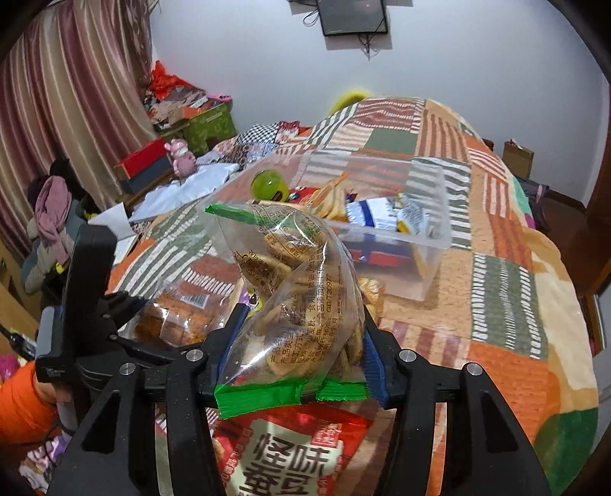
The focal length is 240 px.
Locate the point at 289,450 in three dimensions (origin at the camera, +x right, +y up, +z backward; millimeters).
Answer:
(-5, -103, -91)

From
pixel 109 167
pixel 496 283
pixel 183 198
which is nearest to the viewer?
pixel 496 283

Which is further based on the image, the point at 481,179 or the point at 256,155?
the point at 256,155

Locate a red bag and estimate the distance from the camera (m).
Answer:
(283, 450), 0.091 m

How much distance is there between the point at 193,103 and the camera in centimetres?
145.1

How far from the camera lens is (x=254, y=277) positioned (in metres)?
0.107

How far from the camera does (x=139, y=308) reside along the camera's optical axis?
0.622ft

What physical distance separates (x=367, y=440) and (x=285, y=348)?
0.105 meters

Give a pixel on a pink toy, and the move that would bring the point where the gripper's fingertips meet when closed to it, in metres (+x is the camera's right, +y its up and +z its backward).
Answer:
(180, 157), offset (-0.569, 0.498, -0.834)

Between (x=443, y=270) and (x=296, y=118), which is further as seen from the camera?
(x=296, y=118)

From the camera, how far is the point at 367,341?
8.9 centimetres

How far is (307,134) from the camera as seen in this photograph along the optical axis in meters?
0.613

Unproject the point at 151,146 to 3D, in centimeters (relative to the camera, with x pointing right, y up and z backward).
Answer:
(-74.4, 54.1, -93.6)

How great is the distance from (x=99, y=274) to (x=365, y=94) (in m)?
1.637

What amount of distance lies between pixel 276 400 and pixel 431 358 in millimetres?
133

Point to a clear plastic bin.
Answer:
(432, 240)

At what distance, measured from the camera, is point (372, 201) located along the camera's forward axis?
25.5 centimetres

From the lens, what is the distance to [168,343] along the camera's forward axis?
0.529ft

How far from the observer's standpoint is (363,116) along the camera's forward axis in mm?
535

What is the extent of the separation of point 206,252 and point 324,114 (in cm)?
152.9
